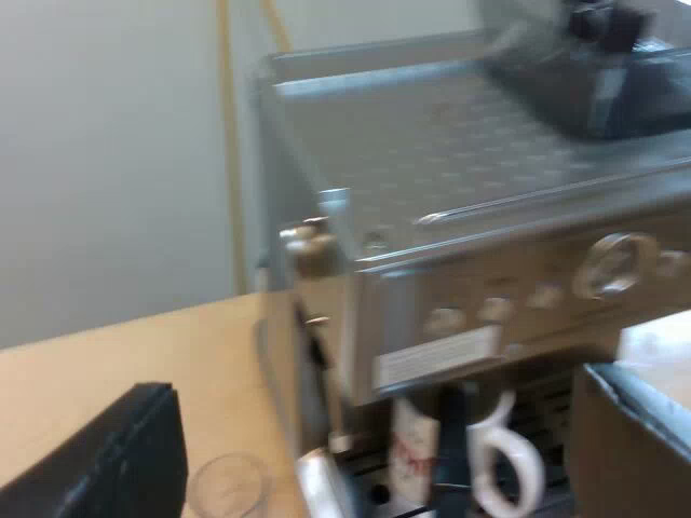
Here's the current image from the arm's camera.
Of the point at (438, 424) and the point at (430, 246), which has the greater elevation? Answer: The point at (430, 246)
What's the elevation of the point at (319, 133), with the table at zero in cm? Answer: About 32.1 cm
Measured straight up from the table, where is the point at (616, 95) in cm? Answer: About 35.2 cm
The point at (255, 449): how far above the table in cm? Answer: About 0.0 cm
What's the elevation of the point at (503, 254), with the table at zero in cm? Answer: About 30.6 cm
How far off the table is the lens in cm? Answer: About 49.5 cm
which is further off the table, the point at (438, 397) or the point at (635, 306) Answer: The point at (635, 306)
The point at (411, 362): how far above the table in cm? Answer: About 24.6 cm
